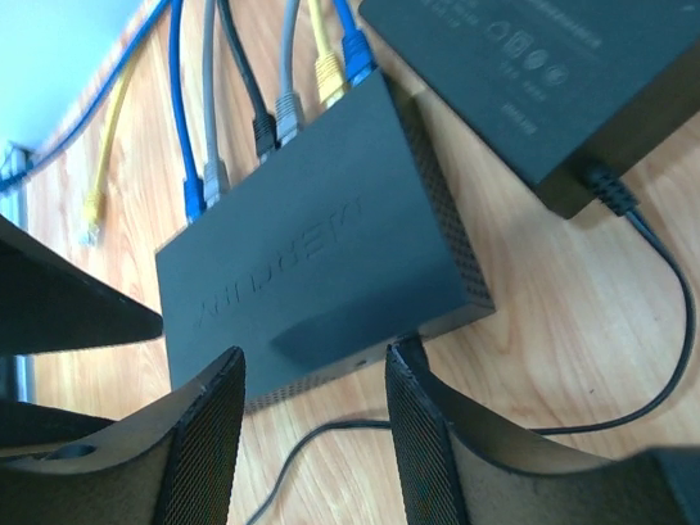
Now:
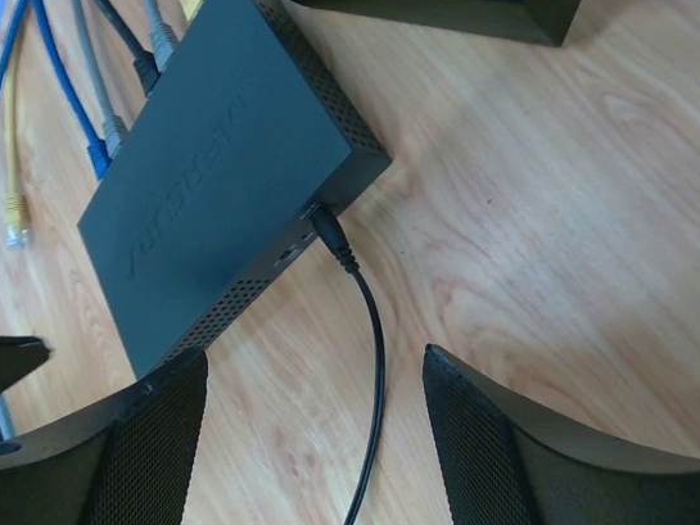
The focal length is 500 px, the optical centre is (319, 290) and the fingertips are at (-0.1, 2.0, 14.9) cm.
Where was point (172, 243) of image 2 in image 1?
[249, 312]
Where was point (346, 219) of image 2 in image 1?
[432, 348]
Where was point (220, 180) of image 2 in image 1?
[315, 273]
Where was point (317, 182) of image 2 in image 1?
[419, 317]
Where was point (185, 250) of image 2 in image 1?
[260, 325]
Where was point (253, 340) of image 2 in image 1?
[301, 426]
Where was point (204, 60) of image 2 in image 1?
[329, 153]
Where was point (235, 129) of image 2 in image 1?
[345, 229]
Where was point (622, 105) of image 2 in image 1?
out of view
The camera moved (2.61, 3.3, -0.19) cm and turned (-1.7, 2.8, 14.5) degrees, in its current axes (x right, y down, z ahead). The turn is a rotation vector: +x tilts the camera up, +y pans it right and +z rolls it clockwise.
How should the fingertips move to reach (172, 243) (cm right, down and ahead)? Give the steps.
Match in image 1: (249, 312)
Lens distortion: small
Corrected for the turn = (249, 312) rotated by (1.7, -2.8, -14.5) degrees = (230, 317)
Parallax in y = 317 - 243 = 74 px
Pixels from centre = 317 - 290 = 27 px
Depth = (focal length * move down - pixels from centre * move ahead) / parallax = (500 * 3.3 - 27 * (-0.19)) / 74 = (1650 - (-5.13)) / 74 = 1655.13 / 74 = 22.4 cm
Right of the camera = (x - centre x) * depth / focal length = (172 - 319) * 22.4 / 500 = -6.6 cm
Down from the camera = (y - centre y) * depth / focal length = (243 - 290) * 22.4 / 500 = -2.1 cm
From the fingertips = (right, down, depth) - fingertips = (-6.6, -2.1, 22.4) - (-0.1, 2.0, 14.9) = (-6.5, -4.1, 7.5) cm
If I closed now, would that point be between the fingertips? no
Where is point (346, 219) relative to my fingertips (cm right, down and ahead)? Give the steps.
Match in image 1: (432, 348)
Lens distortion: small
Corrected for the turn = (432, 348) rotated by (1.7, -2.8, -14.5) degrees = (415, 306)
Parallax in y = 306 - 219 = 87 px
Pixels from centre = 306 - 290 = 16 px
Depth = (focal length * move down - pixels from centre * move ahead) / parallax = (500 * 3.3 - 16 * (-0.19)) / 87 = (1650 - (-3.04)) / 87 = 1653.04 / 87 = 19.0 cm
Right of the camera = (x - centre x) * depth / focal length = (346 - 319) * 19.0 / 500 = 1.0 cm
Down from the camera = (y - centre y) * depth / focal length = (219 - 290) * 19.0 / 500 = -2.7 cm
From the fingertips = (right, down, depth) - fingertips = (1.0, -2.7, 19.0) - (-0.1, 2.0, 14.9) = (1.1, -4.7, 4.1) cm
If I closed now, would that point be between the fingertips? no
